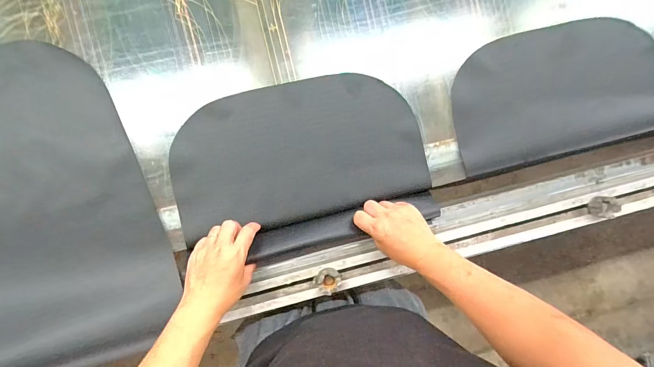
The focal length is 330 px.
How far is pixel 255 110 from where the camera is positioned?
546 millimetres

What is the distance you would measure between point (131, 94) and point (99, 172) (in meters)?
0.14

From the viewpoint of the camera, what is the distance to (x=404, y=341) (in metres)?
0.35

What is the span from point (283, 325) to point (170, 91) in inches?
16.69

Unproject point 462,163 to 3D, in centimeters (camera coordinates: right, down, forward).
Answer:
(23.8, -3.6, 57.3)

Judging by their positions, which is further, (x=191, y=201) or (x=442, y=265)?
(x=191, y=201)

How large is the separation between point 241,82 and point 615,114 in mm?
681

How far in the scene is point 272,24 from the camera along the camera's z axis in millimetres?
541

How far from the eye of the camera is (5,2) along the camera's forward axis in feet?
1.68

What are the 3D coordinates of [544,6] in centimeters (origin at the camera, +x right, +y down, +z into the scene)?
(38.9, -31.7, 58.3)

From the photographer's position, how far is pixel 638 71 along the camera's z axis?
0.60 metres

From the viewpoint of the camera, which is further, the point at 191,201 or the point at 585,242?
the point at 585,242

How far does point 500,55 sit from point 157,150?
61.6cm

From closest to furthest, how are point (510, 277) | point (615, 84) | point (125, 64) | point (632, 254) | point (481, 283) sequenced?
point (481, 283), point (125, 64), point (615, 84), point (510, 277), point (632, 254)

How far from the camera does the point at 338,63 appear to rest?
55.2 centimetres

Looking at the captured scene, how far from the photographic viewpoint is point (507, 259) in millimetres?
1341

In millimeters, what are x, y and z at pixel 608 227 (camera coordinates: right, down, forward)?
(1218, 190, 1410)

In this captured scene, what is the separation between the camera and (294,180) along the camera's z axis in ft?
1.85

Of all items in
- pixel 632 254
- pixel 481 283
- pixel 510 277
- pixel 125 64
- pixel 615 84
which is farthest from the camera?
pixel 632 254

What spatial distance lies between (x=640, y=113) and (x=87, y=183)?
0.97 metres

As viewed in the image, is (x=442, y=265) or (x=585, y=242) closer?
(x=442, y=265)

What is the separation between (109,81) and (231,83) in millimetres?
191

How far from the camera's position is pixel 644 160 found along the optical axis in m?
0.61
